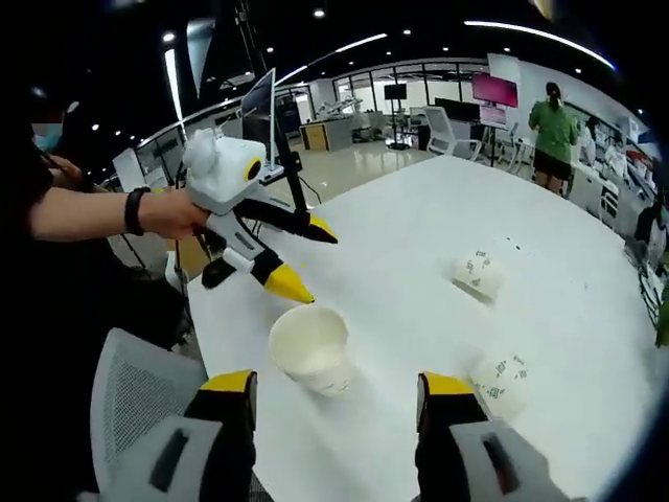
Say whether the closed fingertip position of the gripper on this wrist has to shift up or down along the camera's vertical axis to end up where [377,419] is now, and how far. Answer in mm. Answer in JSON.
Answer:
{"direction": "down", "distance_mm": 118}

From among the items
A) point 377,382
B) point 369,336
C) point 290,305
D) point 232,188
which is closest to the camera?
point 232,188

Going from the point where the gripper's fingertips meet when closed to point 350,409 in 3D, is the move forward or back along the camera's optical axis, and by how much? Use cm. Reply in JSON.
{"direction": "forward", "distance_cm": 8.8}

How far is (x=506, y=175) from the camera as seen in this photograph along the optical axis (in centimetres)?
67.4

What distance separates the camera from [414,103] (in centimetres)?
354.4

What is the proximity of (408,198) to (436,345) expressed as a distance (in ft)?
1.471

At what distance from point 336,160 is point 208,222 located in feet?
12.916

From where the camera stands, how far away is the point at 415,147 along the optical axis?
11.806 ft

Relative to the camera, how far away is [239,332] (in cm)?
32.9

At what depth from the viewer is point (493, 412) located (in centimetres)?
14.4

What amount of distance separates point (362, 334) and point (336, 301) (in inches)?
2.96

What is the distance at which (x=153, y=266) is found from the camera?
0.674m

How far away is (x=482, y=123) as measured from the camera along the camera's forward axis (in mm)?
1712

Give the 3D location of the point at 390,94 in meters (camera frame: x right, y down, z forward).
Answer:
(0.946, -2.986, 2.848)

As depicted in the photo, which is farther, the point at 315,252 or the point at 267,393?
the point at 315,252

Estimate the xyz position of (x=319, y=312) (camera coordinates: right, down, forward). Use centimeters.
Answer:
(-1.6, 4.4, 20.8)

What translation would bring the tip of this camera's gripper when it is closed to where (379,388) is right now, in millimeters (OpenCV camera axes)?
(41, 90, 102)

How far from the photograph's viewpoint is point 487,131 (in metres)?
2.666

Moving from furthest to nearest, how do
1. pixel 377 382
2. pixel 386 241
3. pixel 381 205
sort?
1. pixel 381 205
2. pixel 386 241
3. pixel 377 382

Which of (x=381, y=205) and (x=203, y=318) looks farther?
(x=381, y=205)

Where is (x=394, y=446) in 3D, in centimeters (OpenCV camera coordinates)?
(6.3, 19.4, 17.2)

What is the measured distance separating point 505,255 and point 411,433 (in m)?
0.373

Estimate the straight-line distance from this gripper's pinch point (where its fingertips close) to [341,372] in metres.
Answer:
0.072

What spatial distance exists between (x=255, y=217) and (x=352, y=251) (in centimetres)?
22.9

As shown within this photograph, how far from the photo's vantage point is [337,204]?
2.009 feet

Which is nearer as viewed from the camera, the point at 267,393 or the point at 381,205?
the point at 267,393

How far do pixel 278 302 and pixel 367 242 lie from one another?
0.713 feet
